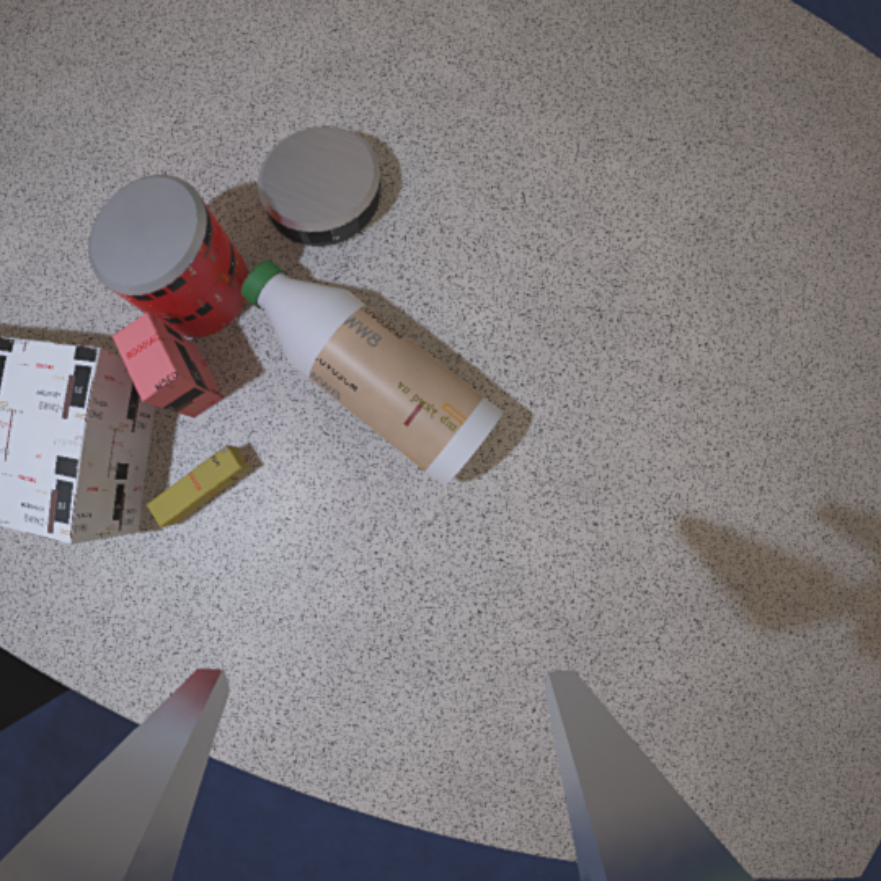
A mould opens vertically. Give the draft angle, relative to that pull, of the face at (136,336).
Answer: Around 90°
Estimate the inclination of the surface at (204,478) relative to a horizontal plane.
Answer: Around 1°
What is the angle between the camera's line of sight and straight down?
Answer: Around 5°
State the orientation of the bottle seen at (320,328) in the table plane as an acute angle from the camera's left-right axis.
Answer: Around 38°
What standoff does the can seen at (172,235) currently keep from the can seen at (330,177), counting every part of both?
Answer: Around 3 centimeters
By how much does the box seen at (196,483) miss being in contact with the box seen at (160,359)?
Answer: Around 3 centimeters
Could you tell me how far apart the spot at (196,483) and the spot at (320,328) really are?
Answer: Around 13 centimeters
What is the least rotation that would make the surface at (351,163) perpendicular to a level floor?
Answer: Around 90°
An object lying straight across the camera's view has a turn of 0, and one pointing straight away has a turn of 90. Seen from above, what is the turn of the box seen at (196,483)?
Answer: Around 35°
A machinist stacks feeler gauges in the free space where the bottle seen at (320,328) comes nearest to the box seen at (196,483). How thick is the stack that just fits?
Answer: Around 7 centimeters
